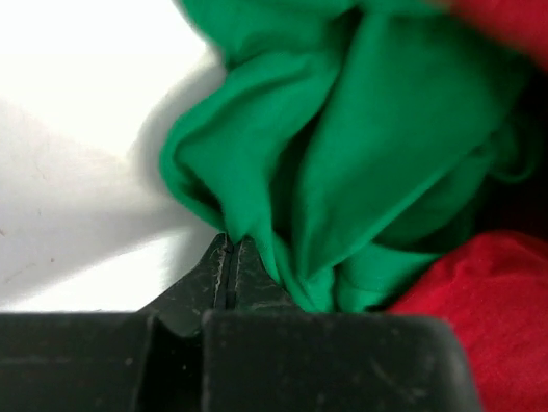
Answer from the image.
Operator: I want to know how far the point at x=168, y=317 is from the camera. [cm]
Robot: approx. 7.5 centimeters
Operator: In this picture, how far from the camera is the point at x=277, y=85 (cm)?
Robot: approx. 14.0 centimeters
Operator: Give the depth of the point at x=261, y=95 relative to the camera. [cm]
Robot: approx. 14.0 centimeters
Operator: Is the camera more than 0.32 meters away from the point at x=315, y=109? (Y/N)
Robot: N
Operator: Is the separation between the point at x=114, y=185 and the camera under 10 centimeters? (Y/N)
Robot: N
